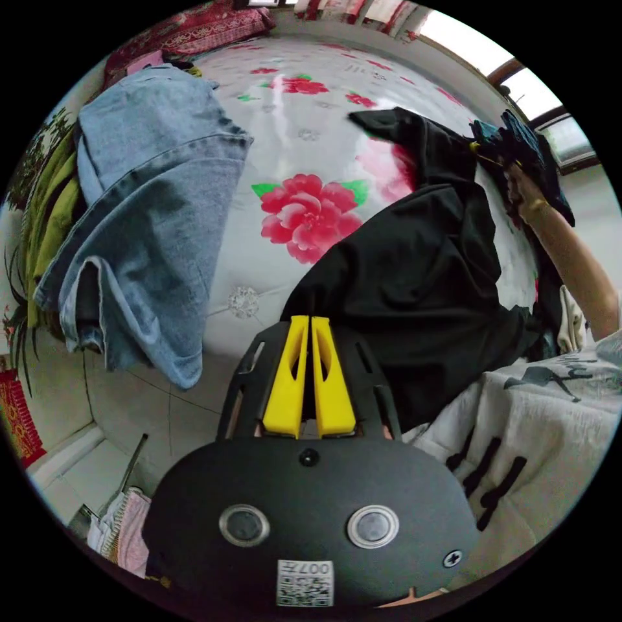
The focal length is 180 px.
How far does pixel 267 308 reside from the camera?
207 mm

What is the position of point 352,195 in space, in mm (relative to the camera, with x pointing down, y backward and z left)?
(-178, -231, -60)

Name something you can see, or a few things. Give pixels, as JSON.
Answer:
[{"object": "white sticker", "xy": [305, 582]}]

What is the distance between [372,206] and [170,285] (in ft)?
0.932

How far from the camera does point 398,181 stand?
245 mm

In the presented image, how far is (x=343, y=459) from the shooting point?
45mm

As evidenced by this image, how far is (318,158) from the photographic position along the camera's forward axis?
225 millimetres

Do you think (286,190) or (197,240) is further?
(286,190)

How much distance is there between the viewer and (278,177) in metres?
0.216

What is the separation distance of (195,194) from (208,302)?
0.118 meters

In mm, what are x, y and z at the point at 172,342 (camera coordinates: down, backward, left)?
(31, -177, 167)

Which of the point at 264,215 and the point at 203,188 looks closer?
the point at 203,188

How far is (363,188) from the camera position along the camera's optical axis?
234 millimetres

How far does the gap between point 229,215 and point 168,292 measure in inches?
4.95

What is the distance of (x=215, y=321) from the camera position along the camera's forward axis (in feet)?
0.651

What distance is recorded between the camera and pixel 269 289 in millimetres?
207

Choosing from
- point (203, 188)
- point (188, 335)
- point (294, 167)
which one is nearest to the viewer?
point (203, 188)

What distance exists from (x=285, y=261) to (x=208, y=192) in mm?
117
